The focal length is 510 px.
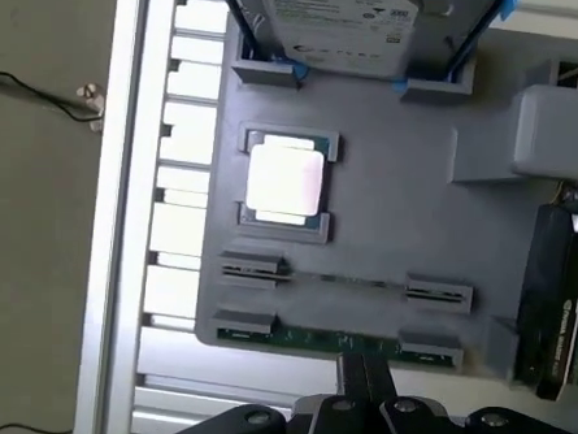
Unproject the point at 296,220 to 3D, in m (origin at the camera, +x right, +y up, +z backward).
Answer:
(0.005, -0.002, -0.297)

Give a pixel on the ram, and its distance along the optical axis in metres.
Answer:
(309, 339), 0.298 metres

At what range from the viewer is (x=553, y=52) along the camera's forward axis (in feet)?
0.962

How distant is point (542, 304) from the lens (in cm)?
24.6

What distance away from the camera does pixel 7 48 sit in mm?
1211

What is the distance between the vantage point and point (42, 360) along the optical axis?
122.1 centimetres

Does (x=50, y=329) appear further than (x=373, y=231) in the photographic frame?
Yes

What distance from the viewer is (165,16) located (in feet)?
1.046

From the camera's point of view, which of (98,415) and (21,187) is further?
(21,187)

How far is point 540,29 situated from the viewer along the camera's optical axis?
0.297 m

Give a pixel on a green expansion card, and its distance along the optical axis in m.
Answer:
(563, 298), 0.227 m

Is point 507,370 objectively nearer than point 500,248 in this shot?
Yes

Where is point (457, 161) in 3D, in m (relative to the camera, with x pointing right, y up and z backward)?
(0.098, 0.032, -0.291)

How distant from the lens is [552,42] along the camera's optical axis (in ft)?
0.964

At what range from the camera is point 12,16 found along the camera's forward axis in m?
1.205

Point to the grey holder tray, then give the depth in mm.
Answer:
[400, 233], 304 mm

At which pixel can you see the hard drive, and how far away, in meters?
(348,12), 0.204 meters

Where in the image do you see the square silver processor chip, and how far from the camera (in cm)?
(286, 181), 29.5 cm

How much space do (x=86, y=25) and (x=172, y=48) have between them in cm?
98.7

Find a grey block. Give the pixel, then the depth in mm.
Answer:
(530, 135), 163 mm

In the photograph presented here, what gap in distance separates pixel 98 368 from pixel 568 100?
0.304m

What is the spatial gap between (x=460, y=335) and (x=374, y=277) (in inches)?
2.47

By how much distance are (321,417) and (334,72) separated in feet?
0.749
